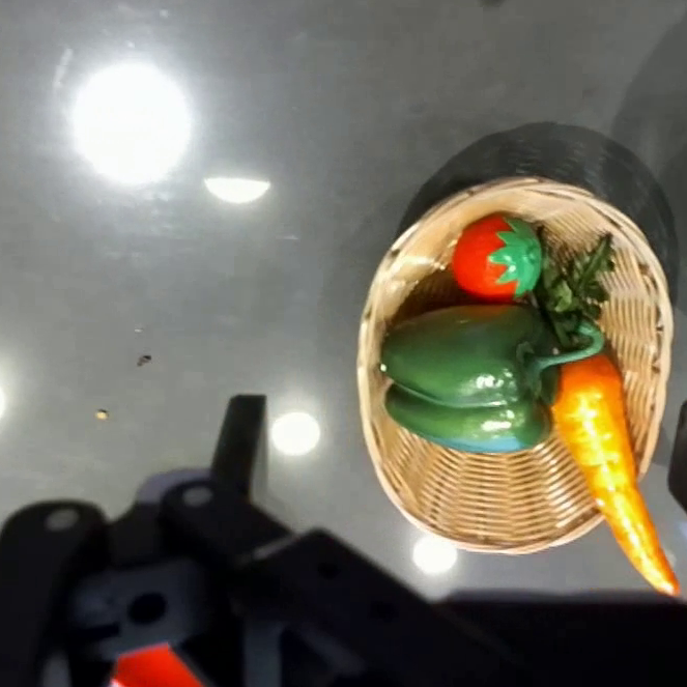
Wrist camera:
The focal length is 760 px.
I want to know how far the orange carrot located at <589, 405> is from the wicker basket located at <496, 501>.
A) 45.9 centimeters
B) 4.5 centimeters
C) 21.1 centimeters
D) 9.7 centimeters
D
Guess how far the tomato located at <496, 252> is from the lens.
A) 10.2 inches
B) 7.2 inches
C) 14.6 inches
C
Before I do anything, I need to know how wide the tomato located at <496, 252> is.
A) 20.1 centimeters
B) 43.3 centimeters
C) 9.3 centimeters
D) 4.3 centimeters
D
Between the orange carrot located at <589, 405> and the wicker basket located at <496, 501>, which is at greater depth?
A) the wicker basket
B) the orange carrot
A
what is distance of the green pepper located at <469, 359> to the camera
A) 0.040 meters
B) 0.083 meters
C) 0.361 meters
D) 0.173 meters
C
